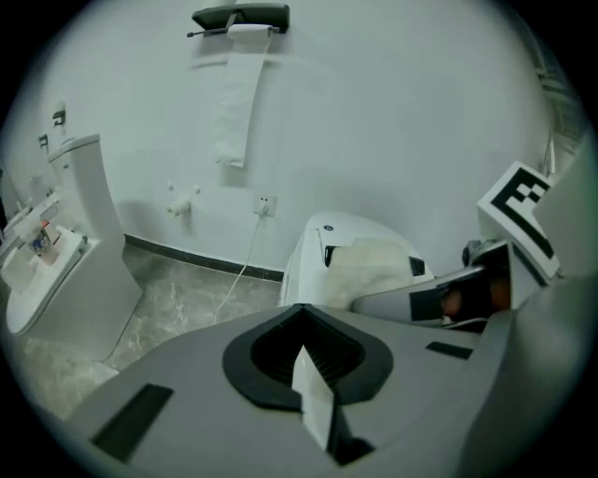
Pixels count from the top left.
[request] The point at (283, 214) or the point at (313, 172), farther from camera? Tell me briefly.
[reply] Looks like the point at (283, 214).
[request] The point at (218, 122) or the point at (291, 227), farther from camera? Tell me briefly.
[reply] Looks like the point at (291, 227).
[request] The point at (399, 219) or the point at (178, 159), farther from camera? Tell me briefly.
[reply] Looks like the point at (399, 219).
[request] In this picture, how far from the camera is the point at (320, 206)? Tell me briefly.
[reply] Somewhere near 51.3cm.
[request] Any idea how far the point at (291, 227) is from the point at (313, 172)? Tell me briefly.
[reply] Approximately 22.8cm.
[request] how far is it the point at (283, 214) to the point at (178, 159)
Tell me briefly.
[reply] About 46.2cm, straight-line.
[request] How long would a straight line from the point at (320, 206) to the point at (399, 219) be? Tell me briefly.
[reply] Approximately 36.5cm.
